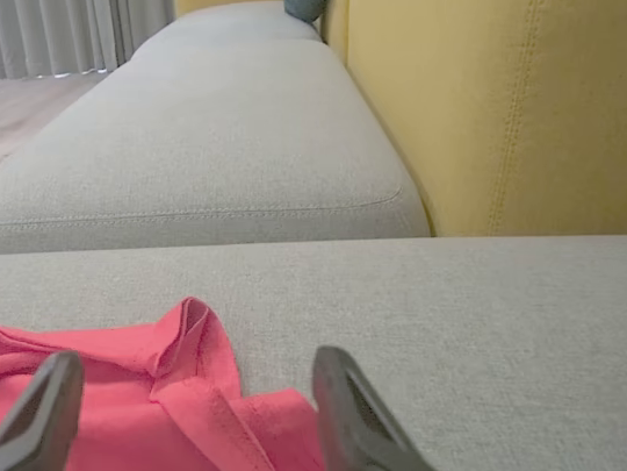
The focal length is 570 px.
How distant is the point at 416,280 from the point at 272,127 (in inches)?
17.91

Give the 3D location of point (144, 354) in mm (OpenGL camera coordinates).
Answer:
(-74, -52, -244)

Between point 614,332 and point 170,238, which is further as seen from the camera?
point 170,238

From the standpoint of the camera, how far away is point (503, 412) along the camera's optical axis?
25.4cm

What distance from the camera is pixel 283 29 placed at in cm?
173.4

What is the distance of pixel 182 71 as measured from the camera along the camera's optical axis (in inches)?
45.79

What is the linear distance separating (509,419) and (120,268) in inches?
10.43

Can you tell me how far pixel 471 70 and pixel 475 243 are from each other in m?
0.212

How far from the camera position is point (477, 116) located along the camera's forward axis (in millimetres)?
571

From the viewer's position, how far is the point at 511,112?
1.773 ft

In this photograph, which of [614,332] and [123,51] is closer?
[614,332]

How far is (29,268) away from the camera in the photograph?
39.8cm

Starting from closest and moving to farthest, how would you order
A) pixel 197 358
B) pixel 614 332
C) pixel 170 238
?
pixel 197 358 → pixel 614 332 → pixel 170 238

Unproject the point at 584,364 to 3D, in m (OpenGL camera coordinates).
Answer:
(0.124, -0.061, -0.288)

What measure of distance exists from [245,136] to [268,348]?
0.479m

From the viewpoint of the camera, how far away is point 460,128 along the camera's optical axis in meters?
0.604

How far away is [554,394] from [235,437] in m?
0.156

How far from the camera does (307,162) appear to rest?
658 millimetres

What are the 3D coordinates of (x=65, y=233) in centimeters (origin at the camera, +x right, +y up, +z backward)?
(-26.3, 0.6, -58.2)

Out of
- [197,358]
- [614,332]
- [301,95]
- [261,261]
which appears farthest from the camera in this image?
[301,95]

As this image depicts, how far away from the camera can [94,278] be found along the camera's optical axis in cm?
37.0

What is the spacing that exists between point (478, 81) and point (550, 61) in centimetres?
6.8

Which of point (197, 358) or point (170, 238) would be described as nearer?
point (197, 358)
